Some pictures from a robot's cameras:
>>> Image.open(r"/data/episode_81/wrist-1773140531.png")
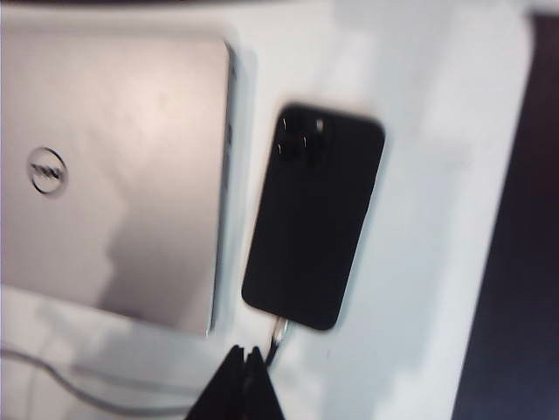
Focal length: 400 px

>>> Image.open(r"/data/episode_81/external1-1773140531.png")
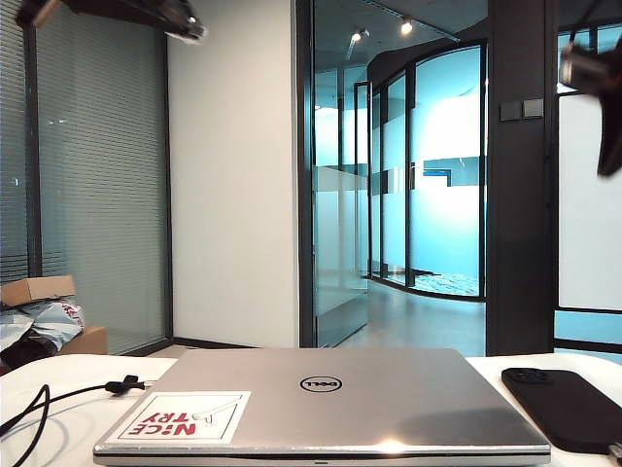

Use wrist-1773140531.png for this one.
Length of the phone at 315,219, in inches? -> Roughly 6.4 inches
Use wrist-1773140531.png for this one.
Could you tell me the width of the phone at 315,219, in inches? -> Roughly 3.1 inches
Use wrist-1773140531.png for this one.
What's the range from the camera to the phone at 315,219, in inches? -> Roughly 11.6 inches
